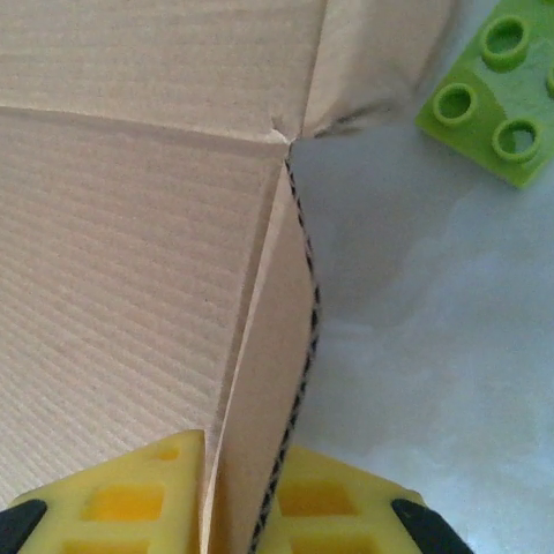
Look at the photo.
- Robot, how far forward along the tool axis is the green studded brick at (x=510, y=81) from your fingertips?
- roughly 0.044 m
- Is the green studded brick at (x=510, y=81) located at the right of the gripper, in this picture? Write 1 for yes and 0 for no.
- 1
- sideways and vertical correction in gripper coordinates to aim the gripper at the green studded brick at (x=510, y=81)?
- right by 0.067 m, up by 0.069 m
